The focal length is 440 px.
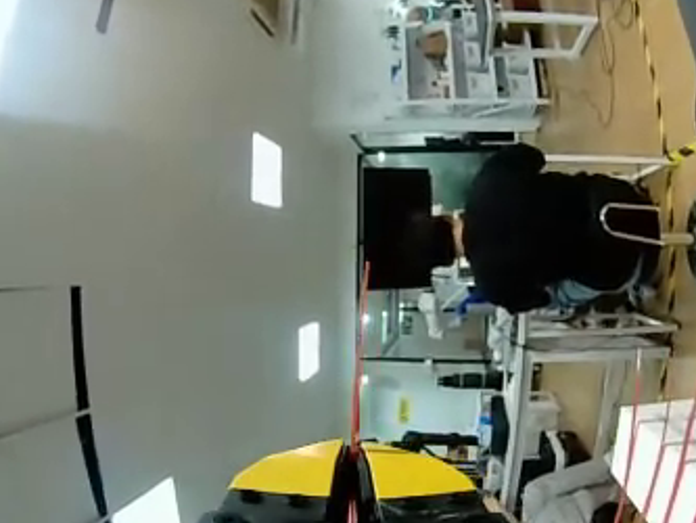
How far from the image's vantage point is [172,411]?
2481 millimetres

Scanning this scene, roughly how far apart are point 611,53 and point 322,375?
4.598m

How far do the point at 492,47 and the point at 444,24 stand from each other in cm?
190.3

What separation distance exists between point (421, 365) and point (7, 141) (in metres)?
5.129

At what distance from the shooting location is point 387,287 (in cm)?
220.7

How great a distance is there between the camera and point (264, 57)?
3594 millimetres

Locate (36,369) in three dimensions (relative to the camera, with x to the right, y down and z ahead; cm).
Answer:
(-132.3, 46.2, 149.3)

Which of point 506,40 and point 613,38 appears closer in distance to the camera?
point 613,38

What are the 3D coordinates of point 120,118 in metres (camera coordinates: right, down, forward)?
(-1.188, -0.739, 1.991)

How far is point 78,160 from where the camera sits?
1736 millimetres

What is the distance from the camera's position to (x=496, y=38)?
12.383ft

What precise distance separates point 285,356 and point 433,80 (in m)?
3.225

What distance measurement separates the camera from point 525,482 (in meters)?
2.610

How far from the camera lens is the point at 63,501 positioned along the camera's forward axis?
4.968 feet

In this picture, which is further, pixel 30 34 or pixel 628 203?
pixel 30 34

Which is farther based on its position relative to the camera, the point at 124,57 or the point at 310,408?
the point at 310,408

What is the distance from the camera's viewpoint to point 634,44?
172.9 centimetres
